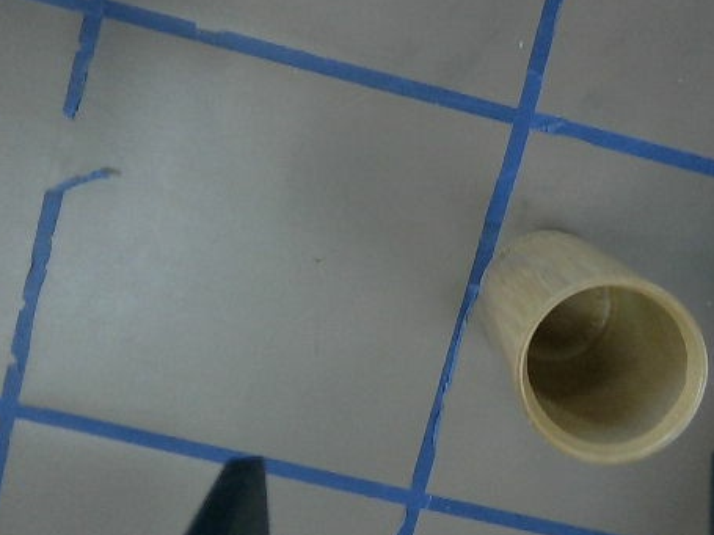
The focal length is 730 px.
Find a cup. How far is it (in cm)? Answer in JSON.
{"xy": [603, 349], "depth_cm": 40.4}
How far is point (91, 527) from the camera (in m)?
0.431
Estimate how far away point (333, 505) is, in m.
0.436
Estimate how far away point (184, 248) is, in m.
0.415
